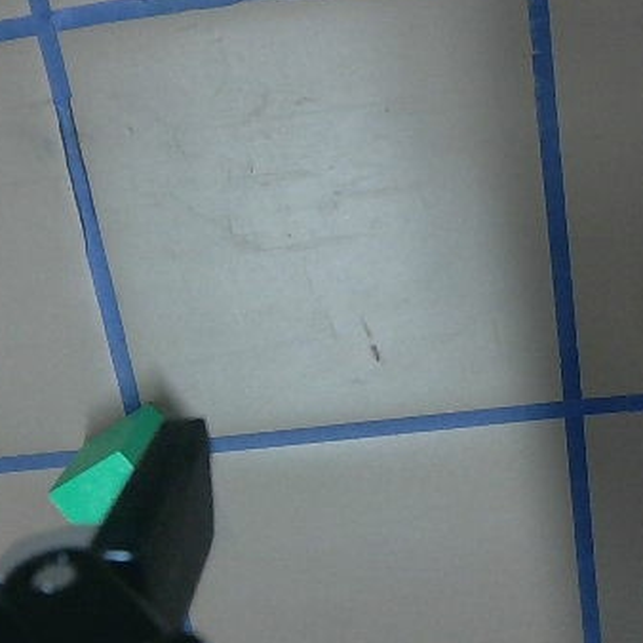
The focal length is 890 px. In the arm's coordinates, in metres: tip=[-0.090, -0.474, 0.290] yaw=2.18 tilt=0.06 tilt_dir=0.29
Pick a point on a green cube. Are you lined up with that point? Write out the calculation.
Green cube: pixel (96, 476)
Spot straight below the gripper: (457, 143)
Gap right in the picture ≈ -0.182 m
Gap up in the picture ≈ -0.157 m
Picture right, in the arm's axes = (cos(yaw), sin(yaw)) = (cos(2.18), sin(2.18)) = (-0.572, 0.820)
Picture up, in the arm's axes = (-sin(yaw), cos(yaw)) = (-0.820, -0.572)
Move = gap right × picture right + gap up × picture up = -0.182 × (-0.572, 0.820) + (-0.157) × (-0.820, -0.572) = (0.233, -0.059) m
Goal = tip + move = (-0.090, -0.474) + (0.233, -0.059) = (0.143, -0.533) m
Distance to move = √(0.233² + (-0.059)²) = 0.240 m
Lined up (within 0.02 m)? 0.240 ≥ 0.02, so no
